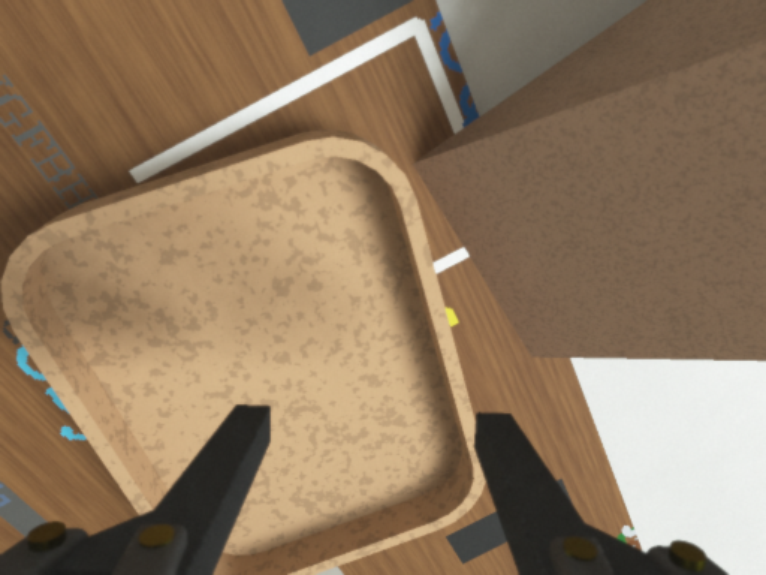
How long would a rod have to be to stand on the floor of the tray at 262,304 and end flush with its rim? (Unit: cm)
1.3

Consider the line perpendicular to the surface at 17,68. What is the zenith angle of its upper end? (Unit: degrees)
0

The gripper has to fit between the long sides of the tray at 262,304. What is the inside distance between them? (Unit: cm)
9.9

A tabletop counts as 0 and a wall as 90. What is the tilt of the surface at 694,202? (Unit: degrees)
48

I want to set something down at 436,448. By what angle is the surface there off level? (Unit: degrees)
0

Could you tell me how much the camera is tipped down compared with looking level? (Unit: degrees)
65

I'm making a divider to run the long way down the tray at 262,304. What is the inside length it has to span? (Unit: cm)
13.1

